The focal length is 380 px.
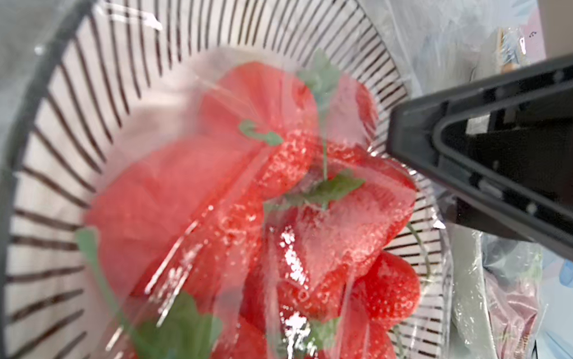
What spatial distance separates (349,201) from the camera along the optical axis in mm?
122

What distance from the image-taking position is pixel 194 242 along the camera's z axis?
88 millimetres

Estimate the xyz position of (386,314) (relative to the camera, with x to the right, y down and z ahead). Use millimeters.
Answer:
(35, 45, 131)

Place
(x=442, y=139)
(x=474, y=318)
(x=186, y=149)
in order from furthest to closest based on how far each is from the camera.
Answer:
1. (x=474, y=318)
2. (x=442, y=139)
3. (x=186, y=149)

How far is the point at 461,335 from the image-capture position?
0.28 m

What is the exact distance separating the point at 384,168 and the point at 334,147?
23 mm

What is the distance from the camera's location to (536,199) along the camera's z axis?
0.12 m

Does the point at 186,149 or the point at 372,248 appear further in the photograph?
the point at 372,248

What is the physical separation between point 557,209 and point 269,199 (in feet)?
0.29

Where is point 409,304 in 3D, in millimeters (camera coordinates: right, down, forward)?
(44, 43, 135)

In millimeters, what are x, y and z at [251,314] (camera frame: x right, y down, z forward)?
(-10, 34, 96)

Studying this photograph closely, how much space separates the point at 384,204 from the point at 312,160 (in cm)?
3.2

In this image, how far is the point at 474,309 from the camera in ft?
0.89

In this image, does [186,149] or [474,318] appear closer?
[186,149]

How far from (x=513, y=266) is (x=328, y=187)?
25.6 centimetres

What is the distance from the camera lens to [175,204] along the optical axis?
0.09 meters

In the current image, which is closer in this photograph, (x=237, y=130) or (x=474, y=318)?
(x=237, y=130)

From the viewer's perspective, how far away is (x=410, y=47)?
0.32m

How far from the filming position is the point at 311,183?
11.5 centimetres

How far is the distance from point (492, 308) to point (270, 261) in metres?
0.25

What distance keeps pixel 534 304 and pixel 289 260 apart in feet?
1.02

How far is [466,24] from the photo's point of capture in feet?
1.57

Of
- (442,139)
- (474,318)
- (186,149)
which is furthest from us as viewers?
(474,318)
